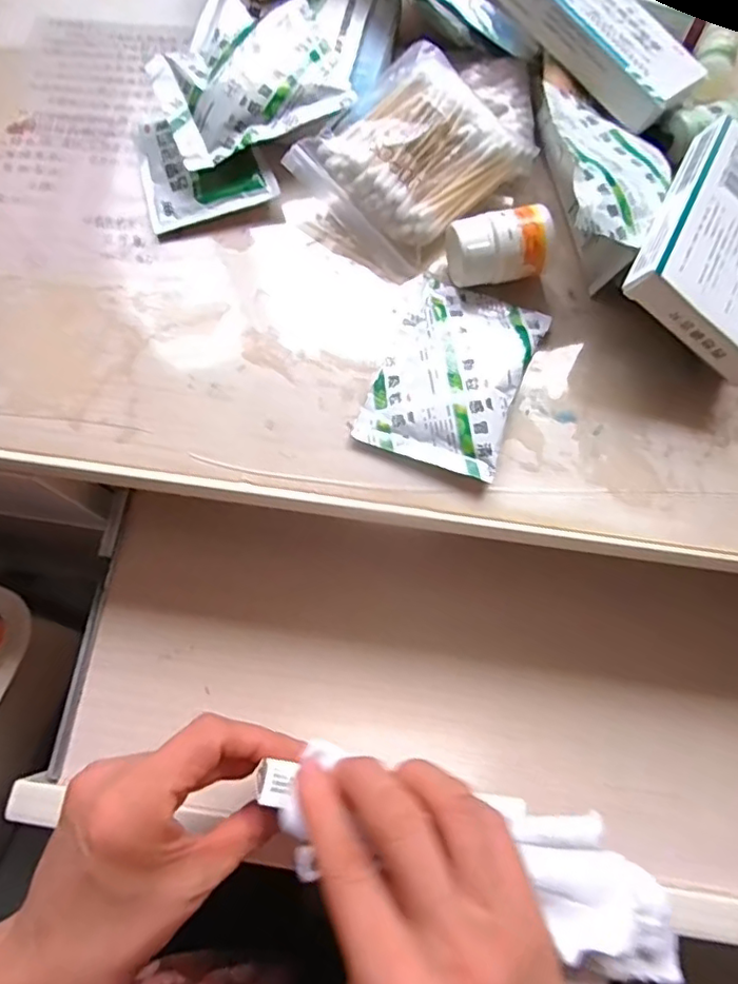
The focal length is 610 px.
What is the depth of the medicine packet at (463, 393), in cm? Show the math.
Edges: (481, 294), (418, 462)
True size ≈ 8.8 cm
Size in the image = √((481 - 418)² + (462 - 294)²) = 179 px
Depth = focal length · true size / size in the image = 610 · 8.8 / 179 = 30.0 cm
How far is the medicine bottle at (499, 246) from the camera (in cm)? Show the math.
Edges: (445, 251), (554, 232)
True size ≈ 5.5 cm
Size in the image = √((554 - 445)² + (251 - 232)²) = 111 px
Depth = focal length · true size / size in the image = 610 · 5.5 / 111 = 30.2 cm
